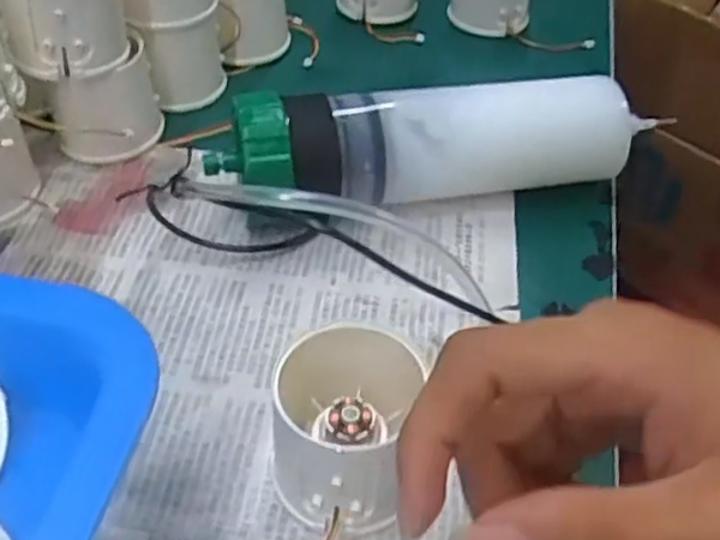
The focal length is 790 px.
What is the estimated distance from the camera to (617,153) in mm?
394

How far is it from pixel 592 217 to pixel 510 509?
9.62 inches

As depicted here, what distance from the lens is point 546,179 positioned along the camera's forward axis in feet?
1.287

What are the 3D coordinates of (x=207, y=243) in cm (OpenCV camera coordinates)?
(-6.8, -1.2, 35.5)

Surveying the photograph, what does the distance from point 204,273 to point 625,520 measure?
0.736ft

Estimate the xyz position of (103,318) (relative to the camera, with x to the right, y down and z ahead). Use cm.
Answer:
(-7.0, 1.3, 21.8)

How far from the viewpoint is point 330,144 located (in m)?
0.341

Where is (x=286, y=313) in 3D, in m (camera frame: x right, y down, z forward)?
(-0.031, 0.018, 0.339)

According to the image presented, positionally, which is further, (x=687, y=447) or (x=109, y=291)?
(x=109, y=291)

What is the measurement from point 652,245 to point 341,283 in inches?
16.87

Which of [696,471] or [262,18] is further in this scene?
[262,18]

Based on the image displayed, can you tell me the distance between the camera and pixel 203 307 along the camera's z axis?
0.339 m

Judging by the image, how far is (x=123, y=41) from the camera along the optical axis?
0.382 meters

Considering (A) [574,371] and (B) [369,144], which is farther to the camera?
(B) [369,144]

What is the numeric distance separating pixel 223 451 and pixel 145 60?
0.212 m

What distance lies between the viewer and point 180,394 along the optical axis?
31.1 cm

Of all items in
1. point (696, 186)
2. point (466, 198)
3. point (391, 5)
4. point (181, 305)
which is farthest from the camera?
point (696, 186)

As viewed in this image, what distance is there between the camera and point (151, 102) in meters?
0.417

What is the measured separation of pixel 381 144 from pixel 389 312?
0.255 feet

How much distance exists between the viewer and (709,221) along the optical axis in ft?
2.053

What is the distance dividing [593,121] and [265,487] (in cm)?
23.8

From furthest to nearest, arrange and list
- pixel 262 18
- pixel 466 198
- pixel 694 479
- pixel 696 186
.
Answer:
pixel 696 186 → pixel 262 18 → pixel 466 198 → pixel 694 479

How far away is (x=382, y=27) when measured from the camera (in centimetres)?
51.9
